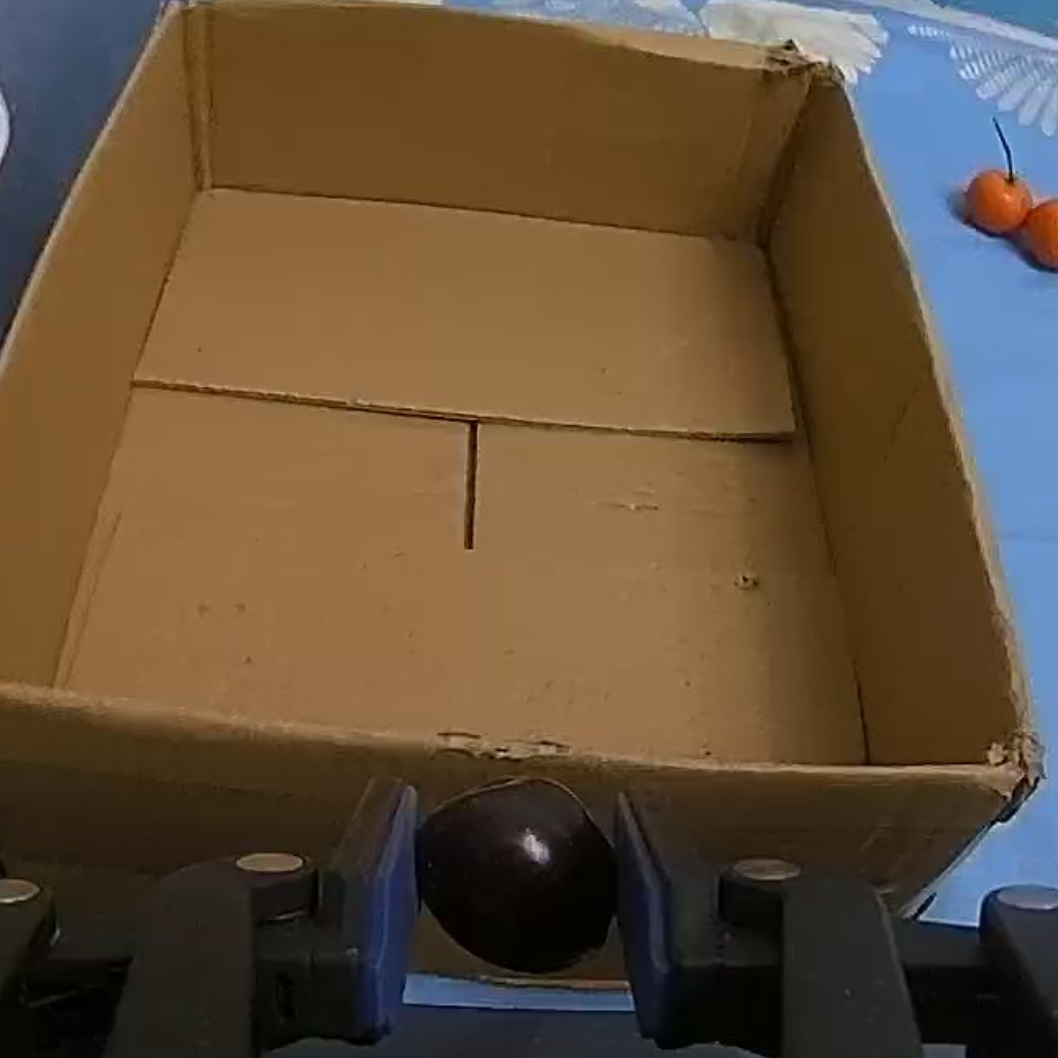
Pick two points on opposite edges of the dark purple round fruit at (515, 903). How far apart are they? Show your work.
Physical size ≈ 2.2 cm
Edges: (515, 779), (515, 971)
Apparent size = 971 - 779 = 192 px
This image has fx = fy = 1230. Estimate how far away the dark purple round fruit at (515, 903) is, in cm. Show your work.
Distance from the camera = focal length * physical size / apparent size = 1230 * 2.2 / 192 = 14.1 cm
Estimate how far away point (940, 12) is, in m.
0.776
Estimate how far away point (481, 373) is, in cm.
48.6
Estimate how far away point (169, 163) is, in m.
0.483
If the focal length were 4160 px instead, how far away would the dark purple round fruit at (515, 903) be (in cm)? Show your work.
Distance from the camera = focal length * physical size / apparent size = 4160 * 2.2 / 192 = 47.7 cm
